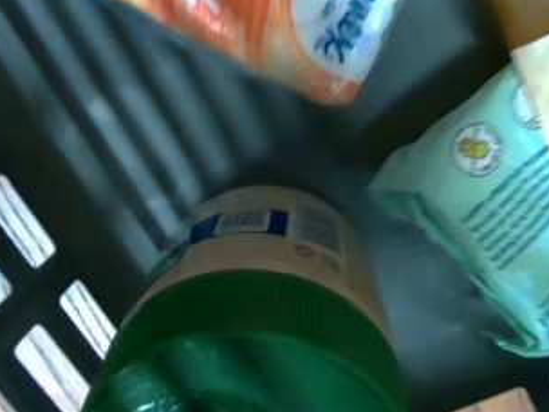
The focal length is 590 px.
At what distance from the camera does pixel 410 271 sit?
0.592ft

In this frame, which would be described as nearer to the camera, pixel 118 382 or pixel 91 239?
pixel 118 382

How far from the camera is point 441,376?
0.185 m

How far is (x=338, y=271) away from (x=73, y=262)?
0.309 ft

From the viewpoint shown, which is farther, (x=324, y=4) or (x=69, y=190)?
(x=69, y=190)

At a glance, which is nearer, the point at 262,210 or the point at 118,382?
the point at 118,382

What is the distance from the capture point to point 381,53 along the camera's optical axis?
0.162 m

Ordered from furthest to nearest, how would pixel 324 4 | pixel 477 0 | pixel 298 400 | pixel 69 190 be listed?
pixel 69 190, pixel 477 0, pixel 324 4, pixel 298 400

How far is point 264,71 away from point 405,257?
2.99 inches

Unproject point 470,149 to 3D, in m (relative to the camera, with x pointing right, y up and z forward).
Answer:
(0.048, 0.014, 0.143)

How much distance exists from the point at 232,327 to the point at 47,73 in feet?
0.357

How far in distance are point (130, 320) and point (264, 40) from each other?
6.7 centimetres

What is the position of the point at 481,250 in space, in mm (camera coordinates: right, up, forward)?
(52, -11, 146)

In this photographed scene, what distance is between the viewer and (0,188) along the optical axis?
0.164 meters

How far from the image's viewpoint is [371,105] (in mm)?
166

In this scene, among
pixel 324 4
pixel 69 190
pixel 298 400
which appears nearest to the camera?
pixel 298 400

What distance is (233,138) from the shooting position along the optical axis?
0.561ft

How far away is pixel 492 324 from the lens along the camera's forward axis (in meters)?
0.182

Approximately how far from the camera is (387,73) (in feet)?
0.535

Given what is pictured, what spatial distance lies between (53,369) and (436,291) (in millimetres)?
114

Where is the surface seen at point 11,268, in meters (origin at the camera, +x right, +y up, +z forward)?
(-0.069, -0.017, 0.157)

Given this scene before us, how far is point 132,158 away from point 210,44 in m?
0.054

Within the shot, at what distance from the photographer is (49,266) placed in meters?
0.169
